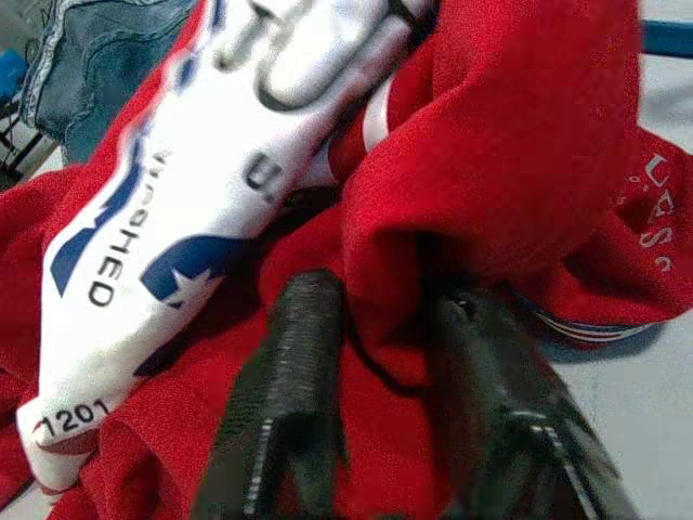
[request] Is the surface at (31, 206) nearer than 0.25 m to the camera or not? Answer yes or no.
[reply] yes
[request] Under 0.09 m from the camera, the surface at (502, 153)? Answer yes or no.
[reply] yes
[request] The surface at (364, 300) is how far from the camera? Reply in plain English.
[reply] Along the camera's viewing axis, the surface at (364, 300) is 0.084 m out.
